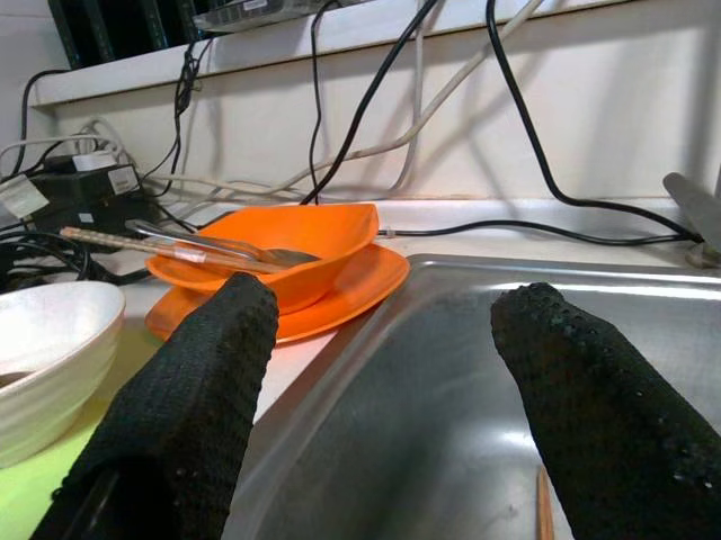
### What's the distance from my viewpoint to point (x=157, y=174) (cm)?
approx. 65.9cm

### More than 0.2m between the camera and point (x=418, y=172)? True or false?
true

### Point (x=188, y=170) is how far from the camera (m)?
approx. 0.643m

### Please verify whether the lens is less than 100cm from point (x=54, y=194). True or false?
true

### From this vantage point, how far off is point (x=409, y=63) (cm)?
approx. 44.3cm

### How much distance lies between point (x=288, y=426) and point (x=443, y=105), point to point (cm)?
approx. 33.9cm

